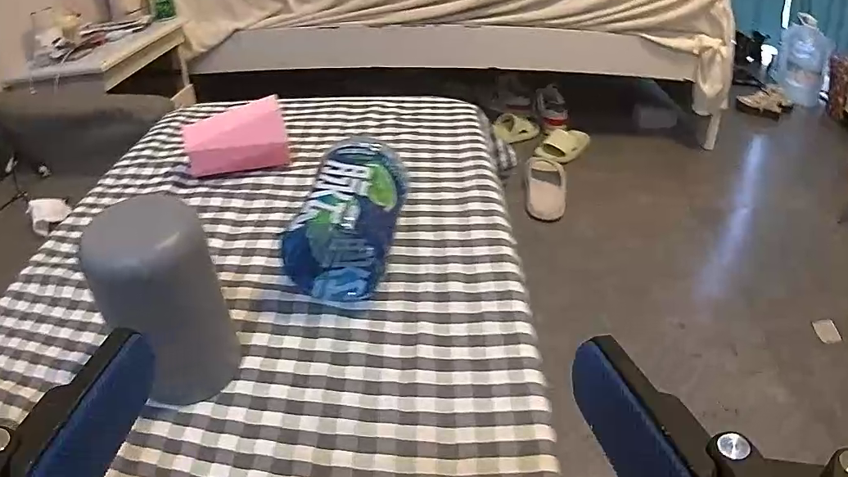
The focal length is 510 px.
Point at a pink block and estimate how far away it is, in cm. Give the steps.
Pixel: (241, 139)
Edge pixels: (186, 154), (284, 128)
Size in pixels = sqrt((284 - 186)^2 + (154 - 128)^2) = 101 px
Real size: about 9.5 cm
Distance = focal length * real size / size in pixels = 510 * 9.5 / 101 = 48.0 cm
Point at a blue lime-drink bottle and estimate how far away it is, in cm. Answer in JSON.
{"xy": [336, 243], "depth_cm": 29.5}
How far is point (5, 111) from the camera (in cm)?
90.6
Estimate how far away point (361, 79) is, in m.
1.750
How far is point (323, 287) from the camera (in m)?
0.333
